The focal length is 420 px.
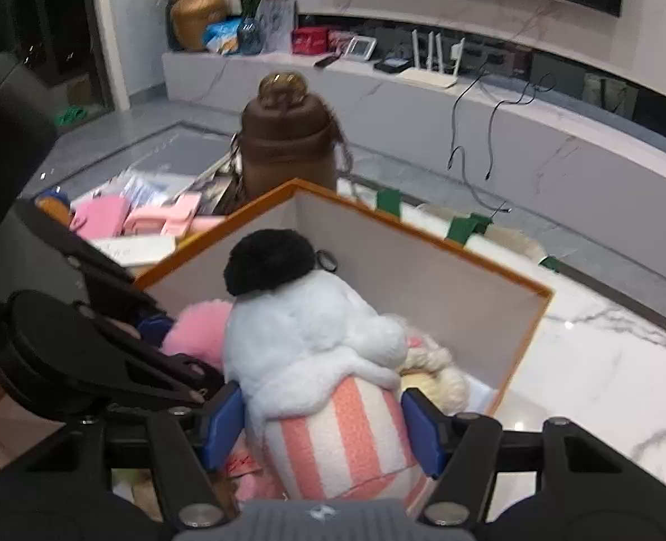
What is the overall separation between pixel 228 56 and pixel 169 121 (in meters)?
0.469

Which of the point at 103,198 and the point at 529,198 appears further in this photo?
the point at 529,198

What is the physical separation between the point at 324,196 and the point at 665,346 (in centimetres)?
37.7

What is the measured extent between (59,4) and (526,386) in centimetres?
340.6

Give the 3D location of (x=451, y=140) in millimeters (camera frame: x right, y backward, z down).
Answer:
(390, -1306, -432)

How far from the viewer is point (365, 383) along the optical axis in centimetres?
12.4

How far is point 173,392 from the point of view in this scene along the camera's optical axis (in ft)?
0.474

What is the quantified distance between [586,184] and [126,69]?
7.920 ft

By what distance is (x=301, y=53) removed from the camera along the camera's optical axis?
167.4 cm

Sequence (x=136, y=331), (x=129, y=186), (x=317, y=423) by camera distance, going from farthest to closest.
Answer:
(x=129, y=186) > (x=136, y=331) > (x=317, y=423)

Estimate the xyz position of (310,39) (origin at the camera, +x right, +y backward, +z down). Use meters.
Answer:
(-0.091, -1.627, -1.006)

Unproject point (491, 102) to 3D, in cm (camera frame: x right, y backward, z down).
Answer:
(49.1, -116.6, -52.6)

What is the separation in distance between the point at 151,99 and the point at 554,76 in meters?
2.228

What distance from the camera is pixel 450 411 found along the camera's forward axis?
9.06 inches

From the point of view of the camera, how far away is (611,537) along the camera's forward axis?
0.042 m

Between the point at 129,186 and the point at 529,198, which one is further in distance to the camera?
the point at 529,198

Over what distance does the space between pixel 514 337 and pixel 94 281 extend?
0.254 meters

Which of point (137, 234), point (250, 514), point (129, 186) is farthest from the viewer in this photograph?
point (129, 186)

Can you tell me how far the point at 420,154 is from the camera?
141.4 centimetres

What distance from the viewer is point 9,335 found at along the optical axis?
9.1 cm

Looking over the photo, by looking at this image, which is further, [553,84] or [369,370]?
[553,84]

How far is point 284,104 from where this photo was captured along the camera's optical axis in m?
0.383

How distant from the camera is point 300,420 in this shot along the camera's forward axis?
4.59 inches
